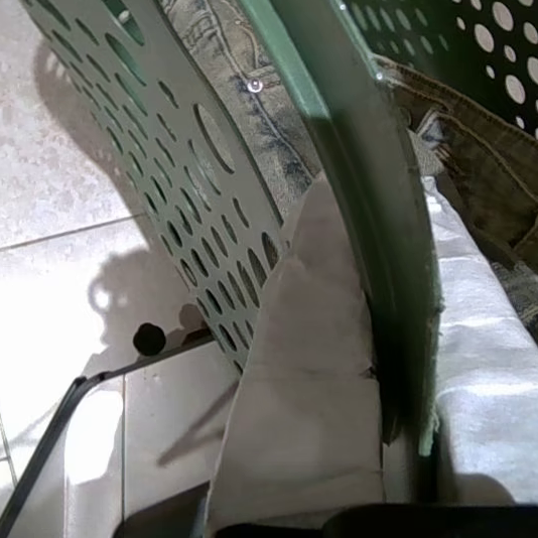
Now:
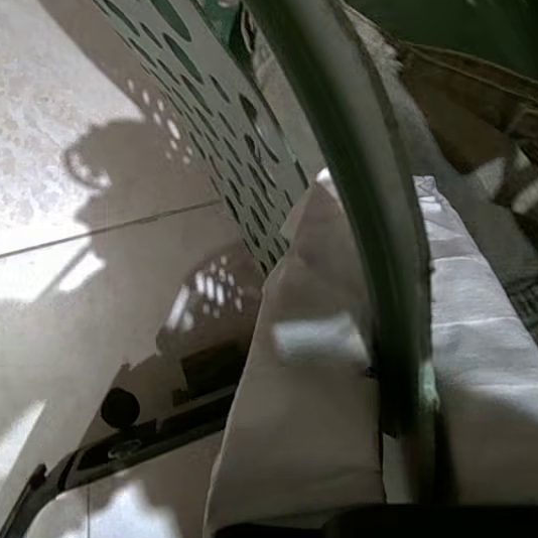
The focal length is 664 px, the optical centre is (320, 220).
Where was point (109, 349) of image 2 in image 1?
[136, 322]
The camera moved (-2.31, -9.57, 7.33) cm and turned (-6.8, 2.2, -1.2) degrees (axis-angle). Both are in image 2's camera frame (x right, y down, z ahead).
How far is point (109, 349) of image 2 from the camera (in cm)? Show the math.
Same point in image 1: (136, 322)
Lens distortion: small
Corrected for the turn = (136, 322) rotated by (6.8, -2.2, 1.2) degrees = (109, 239)
Disparity in y = 239 − 349 = -110 px
Pixels from centre = 239 − 220 = 19 px
Depth = (focal length × move down − pixels from centre × move ahead) / disparity = (664 × (-9.57) − 19 × 7.33) / (-110) = (-6354.48 − 139.27) / (-110) = -6493.75 / (-110) = 59.0 cm
